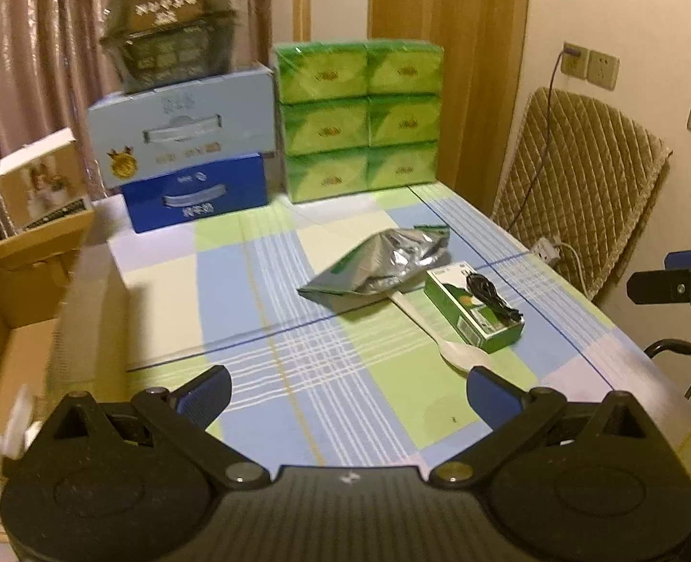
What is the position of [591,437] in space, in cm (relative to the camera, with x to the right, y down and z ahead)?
(5.4, 3.5, 6.0)

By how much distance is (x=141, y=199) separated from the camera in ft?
1.543

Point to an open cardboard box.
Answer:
(21,282)

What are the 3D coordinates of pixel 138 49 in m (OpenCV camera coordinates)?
(-0.272, -0.303, 0.338)

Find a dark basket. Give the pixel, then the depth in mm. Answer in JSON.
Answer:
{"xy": [170, 37], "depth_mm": 344}

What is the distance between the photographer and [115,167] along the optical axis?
0.419 meters

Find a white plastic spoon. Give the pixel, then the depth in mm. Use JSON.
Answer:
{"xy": [444, 346], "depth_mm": 345}

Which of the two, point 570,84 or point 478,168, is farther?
point 478,168

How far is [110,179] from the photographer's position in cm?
42.8

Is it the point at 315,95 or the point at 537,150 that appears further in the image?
the point at 537,150

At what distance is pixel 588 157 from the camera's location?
67.9 centimetres

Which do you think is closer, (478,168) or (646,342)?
(646,342)

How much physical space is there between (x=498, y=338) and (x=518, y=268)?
165 millimetres

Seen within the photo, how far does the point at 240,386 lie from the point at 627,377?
0.415 metres

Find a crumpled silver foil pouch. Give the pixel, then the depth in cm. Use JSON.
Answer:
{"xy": [384, 268], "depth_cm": 39.5}

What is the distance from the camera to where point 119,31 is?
0.309 meters

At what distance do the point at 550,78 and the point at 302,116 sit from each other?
74.0cm

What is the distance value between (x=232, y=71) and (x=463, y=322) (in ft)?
1.495

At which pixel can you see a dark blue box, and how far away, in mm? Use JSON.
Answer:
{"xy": [199, 196], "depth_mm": 495}

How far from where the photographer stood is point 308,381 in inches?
12.58

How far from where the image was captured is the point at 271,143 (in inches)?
19.70

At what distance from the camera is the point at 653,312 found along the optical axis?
65.7cm

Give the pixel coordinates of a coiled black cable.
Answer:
(490, 294)
